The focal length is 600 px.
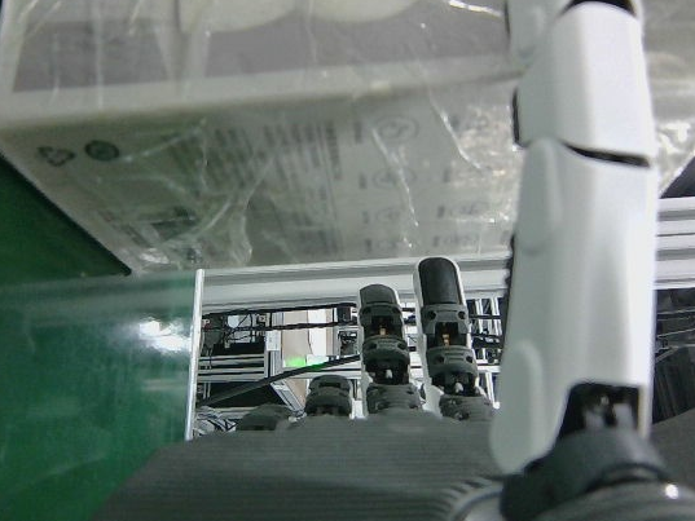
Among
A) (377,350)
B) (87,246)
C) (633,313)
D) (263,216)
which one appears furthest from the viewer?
(377,350)

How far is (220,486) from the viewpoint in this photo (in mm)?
79

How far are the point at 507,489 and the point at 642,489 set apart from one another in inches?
0.62

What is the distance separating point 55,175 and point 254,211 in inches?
1.50

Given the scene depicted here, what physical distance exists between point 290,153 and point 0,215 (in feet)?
0.18

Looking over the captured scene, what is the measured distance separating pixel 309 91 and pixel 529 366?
48mm

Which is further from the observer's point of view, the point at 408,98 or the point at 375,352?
the point at 375,352

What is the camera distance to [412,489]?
3.05 inches

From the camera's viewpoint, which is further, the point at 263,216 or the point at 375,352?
the point at 375,352

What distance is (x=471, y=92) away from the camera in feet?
0.29

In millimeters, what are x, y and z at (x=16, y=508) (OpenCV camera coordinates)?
(-65, 49, 115)

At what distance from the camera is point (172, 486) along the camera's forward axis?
0.08 meters

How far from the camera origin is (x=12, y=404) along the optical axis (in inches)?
4.43

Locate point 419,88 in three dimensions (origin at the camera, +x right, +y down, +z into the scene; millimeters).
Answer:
(10, -25, 87)

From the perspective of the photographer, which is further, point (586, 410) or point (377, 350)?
point (377, 350)

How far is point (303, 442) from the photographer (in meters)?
0.09

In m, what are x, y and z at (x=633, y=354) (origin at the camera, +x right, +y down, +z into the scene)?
(0.031, 0.010, 0.067)

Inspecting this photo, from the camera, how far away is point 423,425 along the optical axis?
0.307 ft

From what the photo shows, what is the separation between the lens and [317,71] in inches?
3.45

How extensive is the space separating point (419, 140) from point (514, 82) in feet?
0.06

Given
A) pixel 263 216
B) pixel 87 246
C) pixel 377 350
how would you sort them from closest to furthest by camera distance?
pixel 263 216, pixel 87 246, pixel 377 350

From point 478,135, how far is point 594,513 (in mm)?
59

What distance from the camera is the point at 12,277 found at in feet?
0.36
